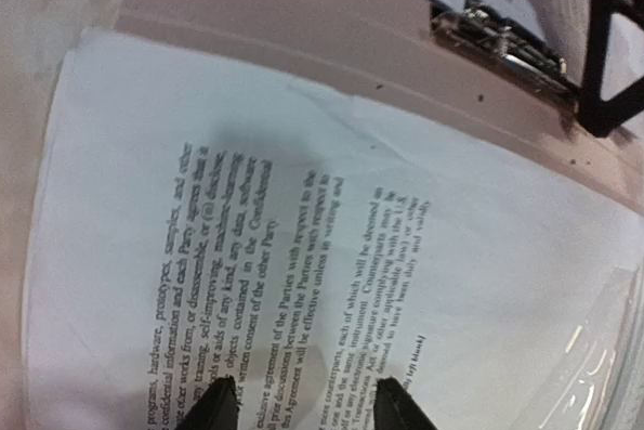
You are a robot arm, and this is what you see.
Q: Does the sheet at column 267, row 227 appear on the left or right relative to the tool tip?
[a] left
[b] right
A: [a] left
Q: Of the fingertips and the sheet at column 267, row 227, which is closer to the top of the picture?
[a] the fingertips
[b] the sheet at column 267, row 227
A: [b] the sheet at column 267, row 227
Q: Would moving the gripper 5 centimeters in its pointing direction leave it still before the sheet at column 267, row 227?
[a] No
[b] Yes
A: [a] No
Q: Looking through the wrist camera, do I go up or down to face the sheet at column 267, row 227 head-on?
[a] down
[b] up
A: [b] up
